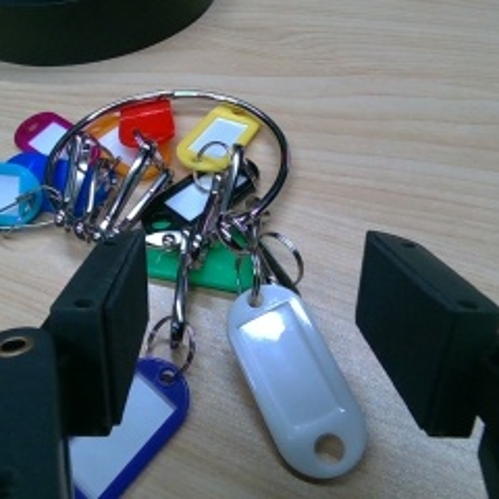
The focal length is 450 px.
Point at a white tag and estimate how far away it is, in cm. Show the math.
Location: (304, 400)
Endpoints: (258, 307), (340, 472)
Size in the image = √((340 - 258)² + (472 - 307)²) = 184 px
Actual size ≈ 4.3 cm
Distance = focal length · actual size / size in the image = 450 · 4.3 / 184 = 10.5 cm
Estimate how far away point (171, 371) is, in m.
0.121
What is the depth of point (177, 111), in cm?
19.5
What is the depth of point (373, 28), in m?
0.223
